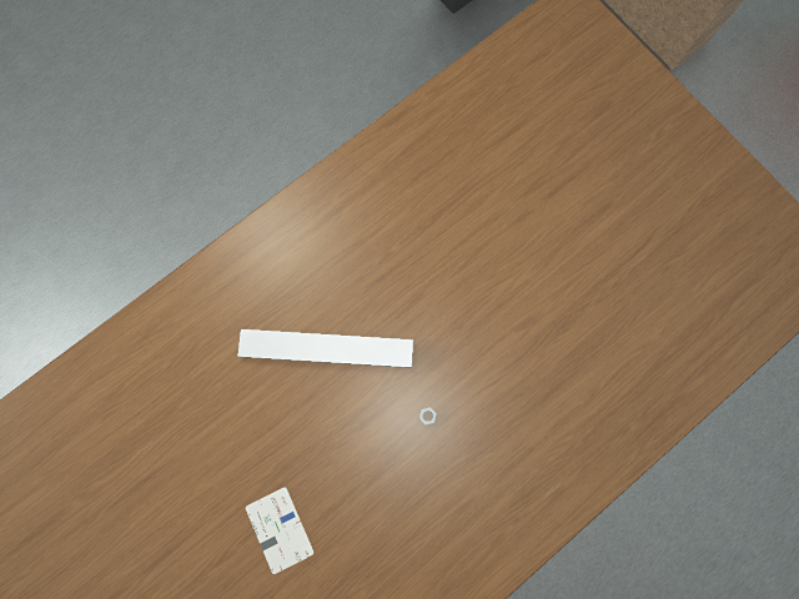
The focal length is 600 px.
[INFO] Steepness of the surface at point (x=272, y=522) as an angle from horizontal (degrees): 0
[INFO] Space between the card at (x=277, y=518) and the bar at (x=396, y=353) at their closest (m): 0.15
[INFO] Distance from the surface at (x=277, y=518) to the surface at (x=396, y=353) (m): 0.24
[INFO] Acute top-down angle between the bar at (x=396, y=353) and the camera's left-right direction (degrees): 4
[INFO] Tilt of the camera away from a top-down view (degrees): 11
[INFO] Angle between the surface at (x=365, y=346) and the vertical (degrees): 90
